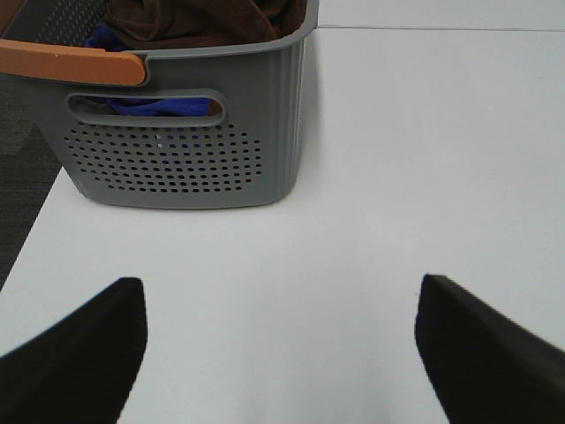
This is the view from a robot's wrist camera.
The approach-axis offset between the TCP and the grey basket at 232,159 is 27.6 cm.
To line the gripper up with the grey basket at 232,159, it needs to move 3.9 cm left.
